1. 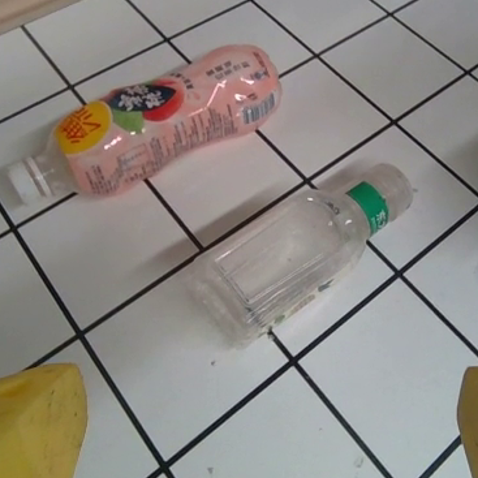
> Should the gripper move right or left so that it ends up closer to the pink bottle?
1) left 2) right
1
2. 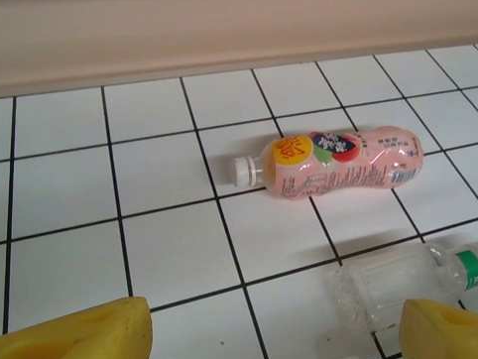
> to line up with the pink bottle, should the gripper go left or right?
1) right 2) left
1
